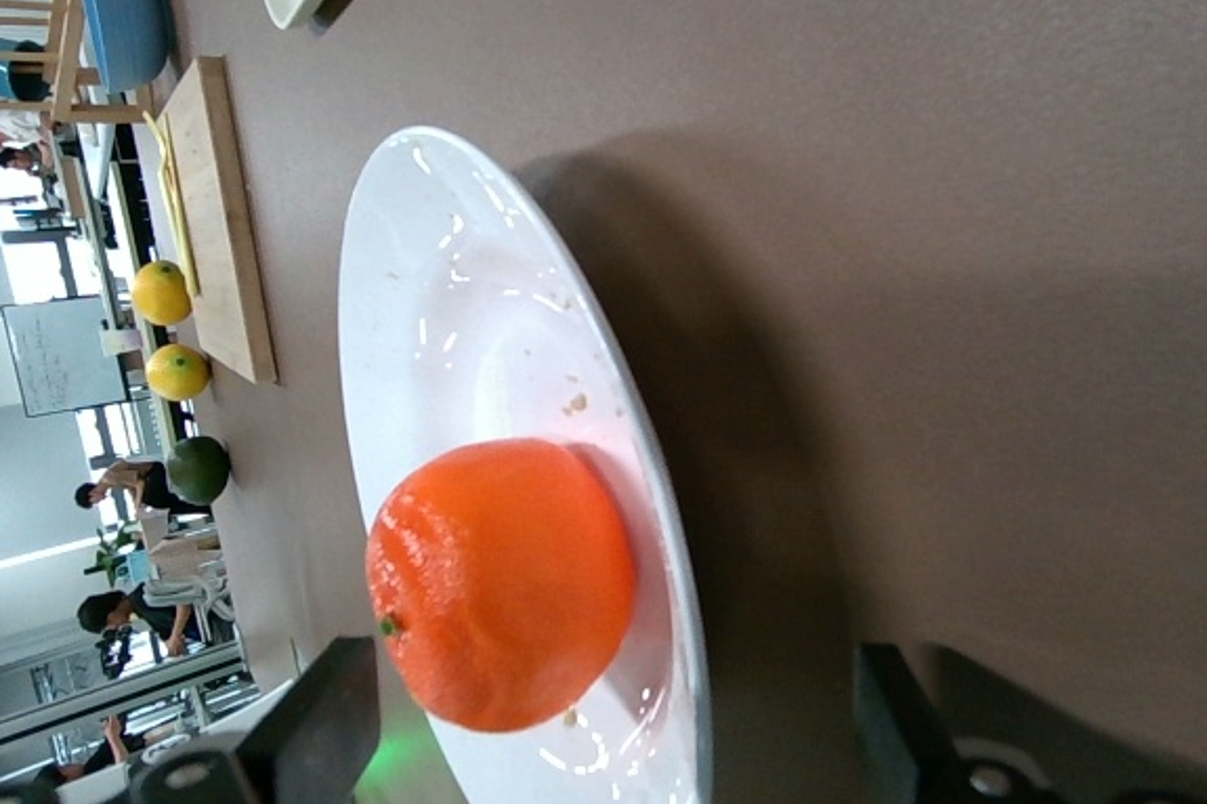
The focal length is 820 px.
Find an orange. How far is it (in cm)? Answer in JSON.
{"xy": [498, 584], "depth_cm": 18.5}
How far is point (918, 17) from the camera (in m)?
0.128
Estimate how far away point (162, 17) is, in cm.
74.1
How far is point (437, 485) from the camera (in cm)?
19.6
